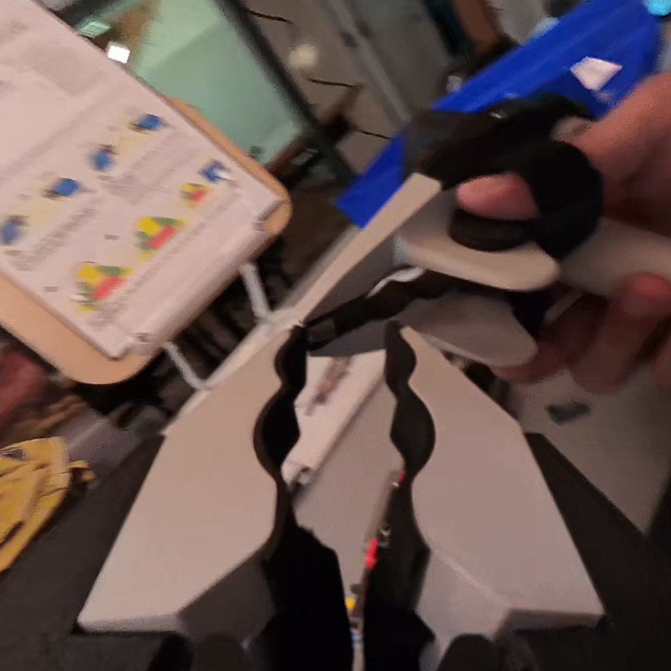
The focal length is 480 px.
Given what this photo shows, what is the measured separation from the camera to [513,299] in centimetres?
18.3

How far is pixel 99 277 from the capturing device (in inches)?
21.79

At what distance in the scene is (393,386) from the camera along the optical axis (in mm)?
128

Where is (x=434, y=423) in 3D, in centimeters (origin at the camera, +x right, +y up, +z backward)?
(2.1, -1.9, -9.6)

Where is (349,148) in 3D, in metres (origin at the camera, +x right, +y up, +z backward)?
(0.166, 1.781, -4.972)

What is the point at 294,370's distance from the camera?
121mm

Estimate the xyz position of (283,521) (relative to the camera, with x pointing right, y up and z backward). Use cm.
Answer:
(-0.8, -3.0, -7.4)

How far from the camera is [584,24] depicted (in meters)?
0.526

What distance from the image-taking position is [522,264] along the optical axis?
0.476 ft

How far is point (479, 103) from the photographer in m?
0.610

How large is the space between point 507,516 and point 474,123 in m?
0.143

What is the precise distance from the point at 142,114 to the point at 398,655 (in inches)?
25.70

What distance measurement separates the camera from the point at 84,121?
2.016 feet

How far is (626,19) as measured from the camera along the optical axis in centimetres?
50.1
